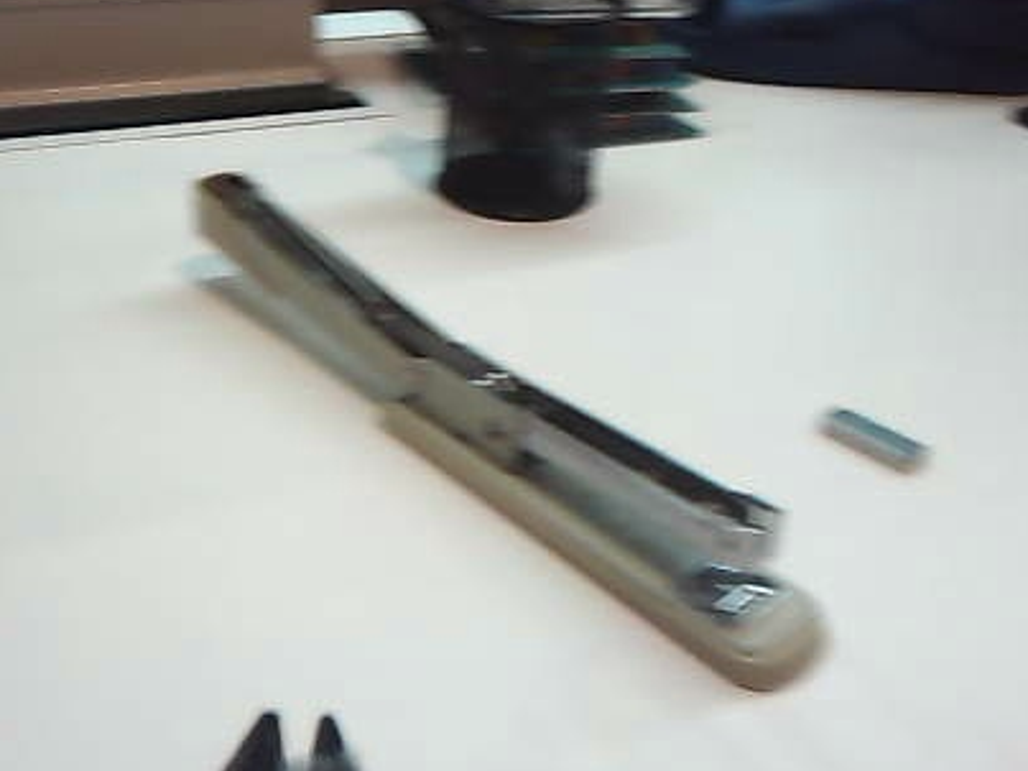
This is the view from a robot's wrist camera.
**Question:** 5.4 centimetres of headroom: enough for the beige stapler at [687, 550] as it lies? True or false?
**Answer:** True

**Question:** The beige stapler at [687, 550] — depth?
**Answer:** Somewhere near 34.2 centimetres.

